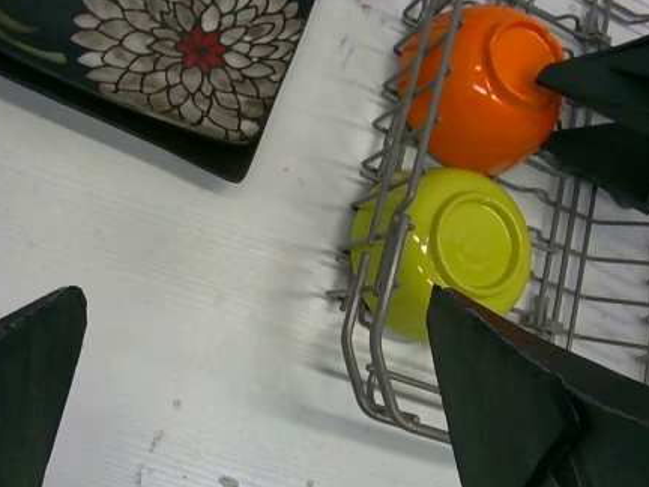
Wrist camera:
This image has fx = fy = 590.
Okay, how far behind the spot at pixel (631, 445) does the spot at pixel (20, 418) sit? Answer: Along the optical axis, the spot at pixel (20, 418) is offset behind the spot at pixel (631, 445) by 0.042 metres.
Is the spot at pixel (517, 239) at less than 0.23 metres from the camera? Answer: No
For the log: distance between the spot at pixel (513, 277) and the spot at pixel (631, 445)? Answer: The spot at pixel (513, 277) and the spot at pixel (631, 445) are 0.282 metres apart.
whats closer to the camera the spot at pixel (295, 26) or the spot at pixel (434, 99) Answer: Comparing the spot at pixel (295, 26) and the spot at pixel (434, 99), the smaller distance from the camera belongs to the spot at pixel (434, 99).
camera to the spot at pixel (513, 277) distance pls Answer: Measured from the camera, the spot at pixel (513, 277) is 0.341 metres away.
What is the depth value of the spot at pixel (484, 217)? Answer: The z-distance from the camera to the spot at pixel (484, 217) is 0.341 metres.
